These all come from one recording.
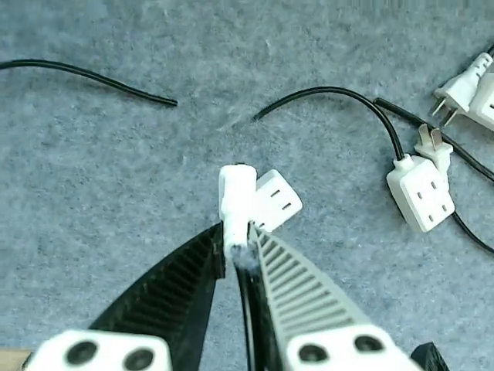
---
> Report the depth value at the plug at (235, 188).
127 mm
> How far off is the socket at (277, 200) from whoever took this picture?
227 mm
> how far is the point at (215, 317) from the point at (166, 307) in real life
194 mm
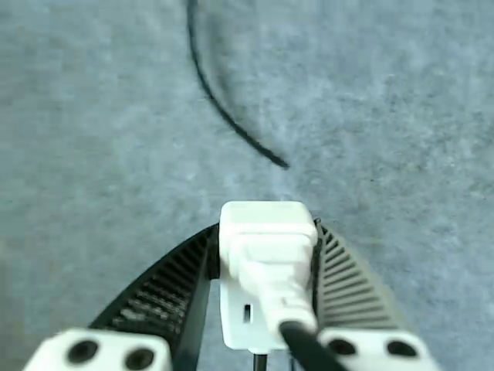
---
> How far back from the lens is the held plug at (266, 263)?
107 mm
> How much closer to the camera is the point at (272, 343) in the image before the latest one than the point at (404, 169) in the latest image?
75 mm
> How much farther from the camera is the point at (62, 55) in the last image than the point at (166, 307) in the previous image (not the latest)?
75 mm
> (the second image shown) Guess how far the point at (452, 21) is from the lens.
132 mm
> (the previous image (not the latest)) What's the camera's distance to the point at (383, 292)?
285 mm
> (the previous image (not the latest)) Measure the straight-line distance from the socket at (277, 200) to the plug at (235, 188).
104 mm
